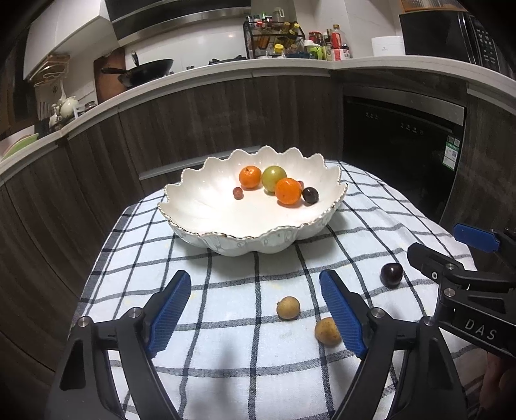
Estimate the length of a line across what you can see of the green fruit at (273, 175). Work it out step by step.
Actual span ≈ 4.9 cm
Opposite edges: (264, 188), (280, 166)
Span in pixels = √((280 − 264)² + (188 − 166)²) = 27 px
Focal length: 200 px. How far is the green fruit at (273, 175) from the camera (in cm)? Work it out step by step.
Depth = focal length × actual span ÷ span in pixels = 200 × 4.9 ÷ 27 = 36.3 cm
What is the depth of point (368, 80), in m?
0.511
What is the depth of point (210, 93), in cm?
66.4
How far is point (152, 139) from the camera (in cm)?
72.1
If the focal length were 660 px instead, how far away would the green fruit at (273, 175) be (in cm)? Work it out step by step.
Depth = focal length × actual span ÷ span in pixels = 660 × 4.9 ÷ 27 = 119.8 cm
